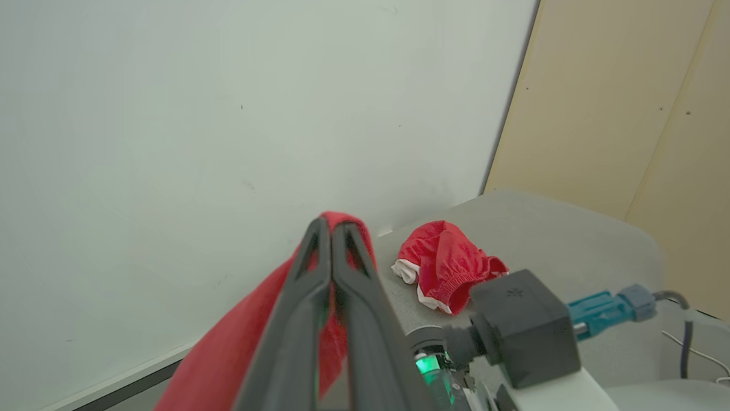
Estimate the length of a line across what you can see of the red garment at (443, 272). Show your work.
Real size ~ 11.2 cm
Opposite edges: (426, 296), (468, 240)
Apparent size = sqrt((468 - 426)**2 + (296 - 240)**2) = 70 px
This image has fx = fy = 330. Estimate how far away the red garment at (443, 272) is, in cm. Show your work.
Depth = focal length * real size / apparent size = 330 * 11.2 / 70 = 52.8 cm
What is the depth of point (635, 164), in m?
1.122
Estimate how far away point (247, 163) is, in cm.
70.5
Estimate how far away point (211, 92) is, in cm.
60.5
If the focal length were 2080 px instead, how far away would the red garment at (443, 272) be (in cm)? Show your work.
Depth = focal length * real size / apparent size = 2080 * 11.2 / 70 = 332.8 cm
